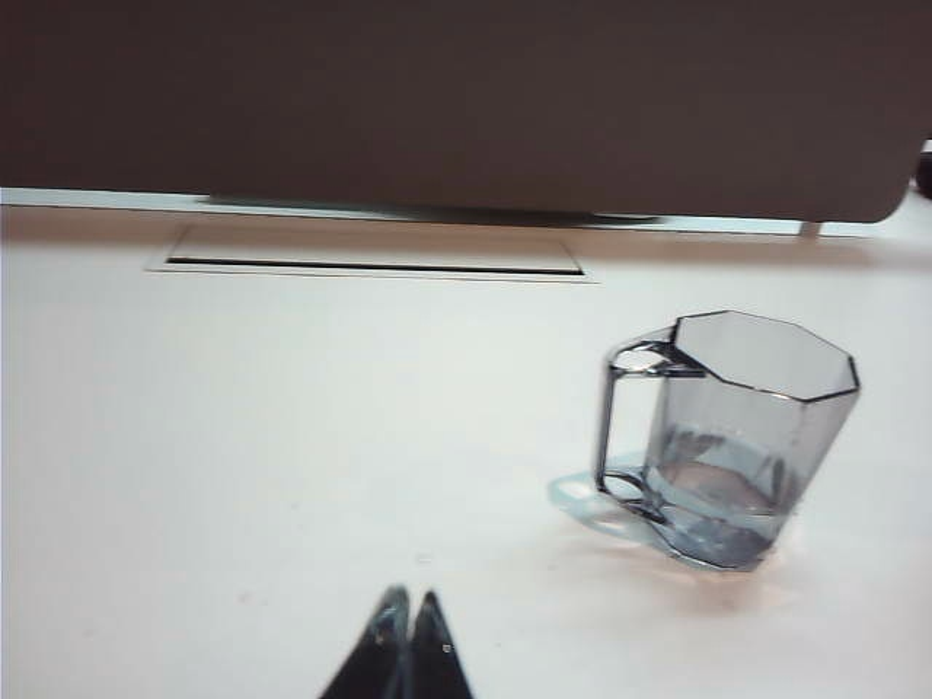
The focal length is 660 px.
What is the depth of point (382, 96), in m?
0.634
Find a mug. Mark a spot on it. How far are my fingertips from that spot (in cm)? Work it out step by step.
Where the fingertips would meet: at (413, 616), depth ~ 9.5 cm
Mug: at (759, 393), depth ~ 26.2 cm
Forward = object depth - fingertip depth = 26.2 - 9.5 = 16.7 cm
Right of the fingertips ~ 12.0 cm
Down from the fingertips ~ -2.1 cm
Straight-line distance = sqrt(forward**2 + right**2 + down**2) = sqrt(16.7**2 + 12.0**2 + (-2.1)**2) = 20.7 cm
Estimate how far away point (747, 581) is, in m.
0.312
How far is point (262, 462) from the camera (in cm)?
35.8
